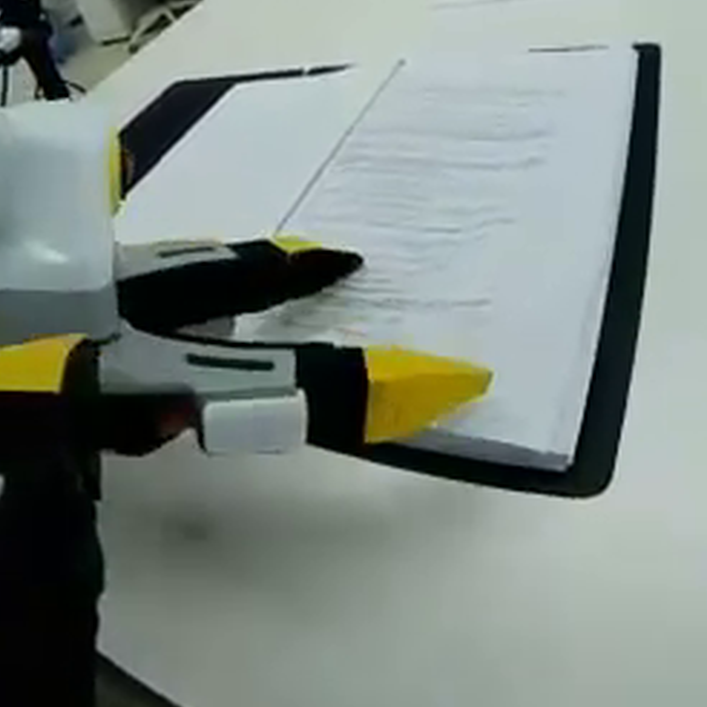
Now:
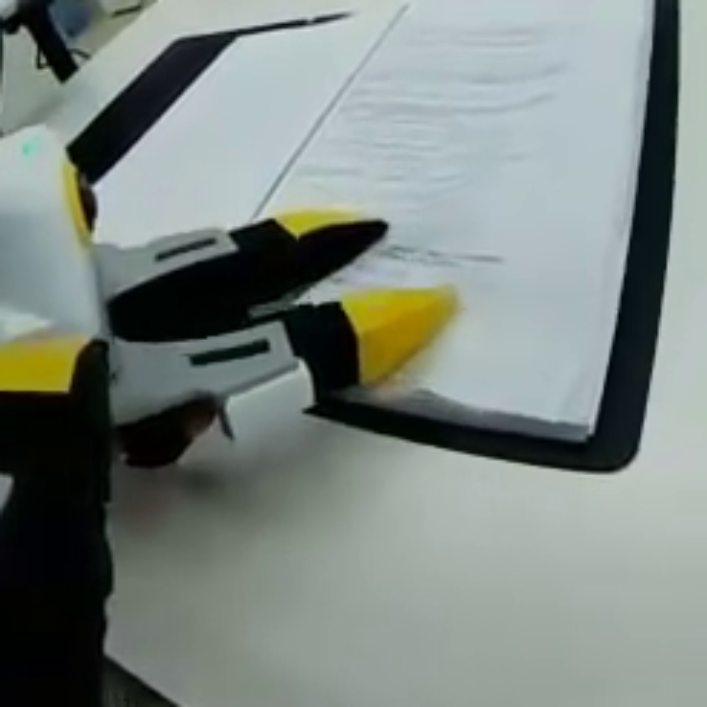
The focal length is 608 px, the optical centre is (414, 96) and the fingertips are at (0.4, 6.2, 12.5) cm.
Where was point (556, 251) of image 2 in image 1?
[540, 298]
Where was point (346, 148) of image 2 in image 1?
[343, 197]
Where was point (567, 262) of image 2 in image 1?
[551, 308]
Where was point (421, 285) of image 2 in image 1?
[415, 331]
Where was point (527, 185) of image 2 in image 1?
[515, 242]
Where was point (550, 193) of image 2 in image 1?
[536, 248]
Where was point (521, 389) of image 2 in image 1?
[509, 423]
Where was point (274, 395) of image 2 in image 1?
[269, 411]
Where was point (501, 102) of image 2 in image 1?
[492, 159]
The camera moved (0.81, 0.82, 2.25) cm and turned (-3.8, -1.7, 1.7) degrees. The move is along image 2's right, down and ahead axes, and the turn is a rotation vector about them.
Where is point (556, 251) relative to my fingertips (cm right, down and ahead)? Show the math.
In image 1: (540, 298)
Lens distortion: small
Corrected for the turn = (540, 298) rotated by (3.8, 1.7, -1.7) degrees = (562, 251)
Disparity in x = 562 - 556 = 6 px, too small to triangulate
Estimated depth: about 22.4 cm
Right of the camera: about 5.4 cm
Down from the camera: about 6.0 cm
From the fingertips = (right, down, depth) - fingertips = (5.4, 6.0, 22.4) - (0.4, 6.2, 12.5) = (5.0, -0.2, 9.9) cm
Would closing now pinch that exact spot? no
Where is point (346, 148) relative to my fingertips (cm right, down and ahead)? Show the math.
In image 1: (343, 197)
Lens distortion: small
Corrected for the turn = (343, 197) rotated by (3.8, 1.7, -1.7) degrees = (364, 157)
Disparity in x = 364 - 346 = 18 px
Pixels from centre = 364 - 414 = -50 px
Depth = (focal length * move right - pixels from centre * move ahead) / disparity = (608 * 0.81 - (-50) * 2.25) / 18 = (492.48 - (-112.5)) / 18 = 604.98 / 18 = 33.6 cm
Right of the camera = (x - centre x) * depth / focal length = (346 - 414) * 33.6 / 608 = -3.8 cm
Down from the camera = (y - centre y) * depth / focal length = (148 - 96) * 33.6 / 608 = 2.9 cm
From the fingertips = (right, down, depth) - fingertips = (-3.8, 2.9, 33.6) - (0.4, 6.2, 12.5) = (-4.2, -3.3, 21.1) cm
Would closing now pinch that exact spot? no
